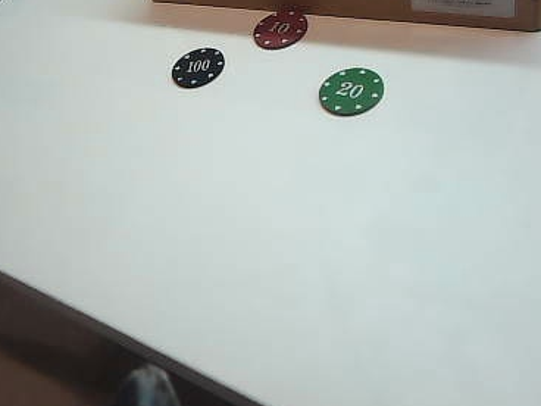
is it lined up with the dark red chip near (278, 30) within 5 centimetres or not
no

